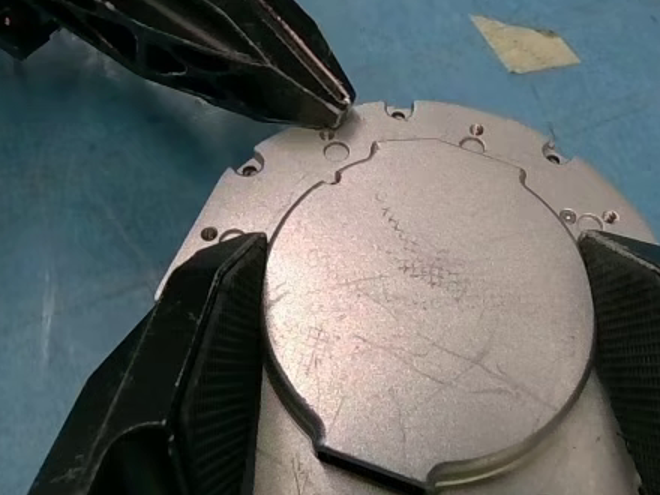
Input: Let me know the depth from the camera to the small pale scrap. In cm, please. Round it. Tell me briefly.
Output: The depth is 19 cm.
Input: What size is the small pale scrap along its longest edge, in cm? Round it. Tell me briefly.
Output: Estimated 3 cm.
